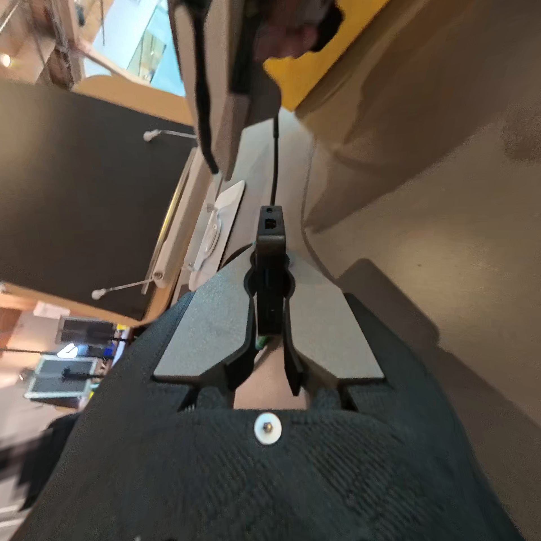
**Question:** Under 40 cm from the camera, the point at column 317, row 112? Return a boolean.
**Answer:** true

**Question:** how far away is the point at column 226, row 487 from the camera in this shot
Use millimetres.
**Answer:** 42 mm

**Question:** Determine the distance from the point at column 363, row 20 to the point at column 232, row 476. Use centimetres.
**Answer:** 35.6 cm

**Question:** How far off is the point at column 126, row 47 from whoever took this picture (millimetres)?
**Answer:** 4806 mm

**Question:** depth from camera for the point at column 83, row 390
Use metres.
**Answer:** 1.501 m

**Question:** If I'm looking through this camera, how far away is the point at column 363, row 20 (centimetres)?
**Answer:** 22.6 cm

